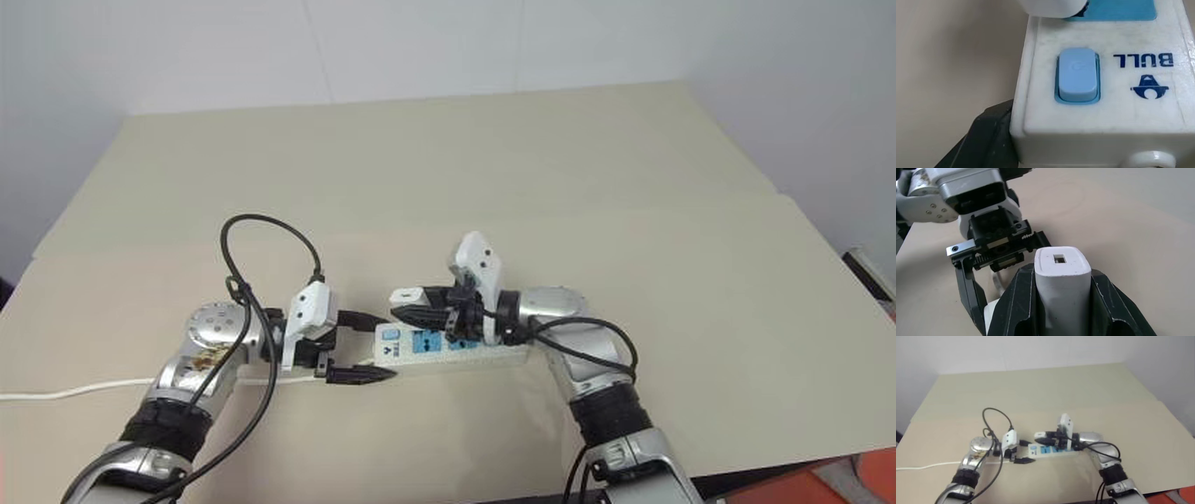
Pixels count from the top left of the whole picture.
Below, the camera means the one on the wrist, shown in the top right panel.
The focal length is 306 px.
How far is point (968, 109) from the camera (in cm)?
12.7
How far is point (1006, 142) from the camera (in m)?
0.08
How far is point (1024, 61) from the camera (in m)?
0.10
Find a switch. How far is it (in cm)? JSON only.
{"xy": [1078, 75], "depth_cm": 8.6}
